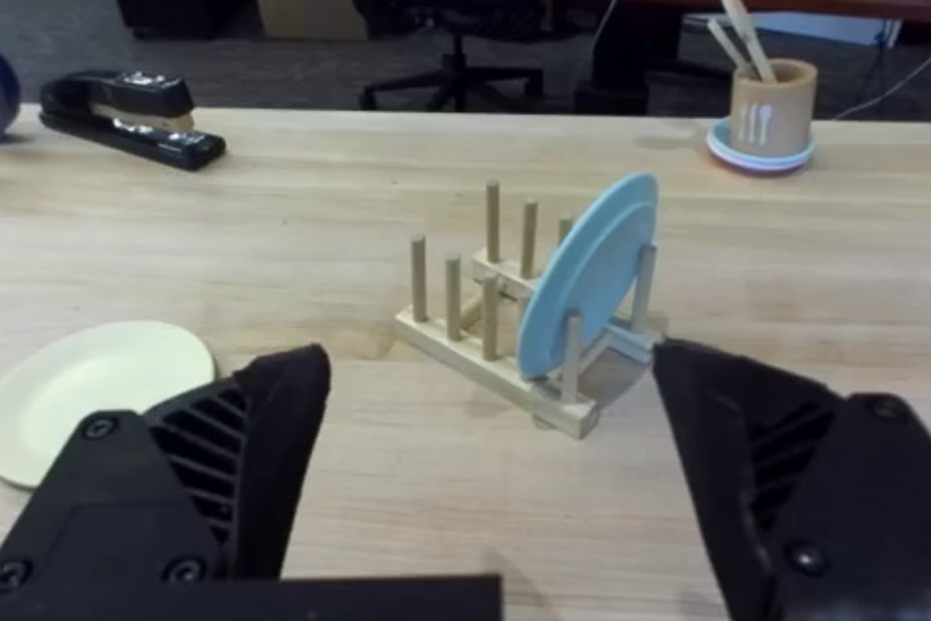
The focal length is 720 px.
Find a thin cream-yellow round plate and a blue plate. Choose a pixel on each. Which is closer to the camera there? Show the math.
Thin cream-yellow round plate: at (119, 364), depth ≈ 40.4 cm
Blue plate: at (590, 273), depth ≈ 32.0 cm
Compare the depths: 32.0 < 40.4
Closer to the camera: blue plate
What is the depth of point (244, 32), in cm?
332.5
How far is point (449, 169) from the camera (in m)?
0.568
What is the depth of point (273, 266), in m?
0.475
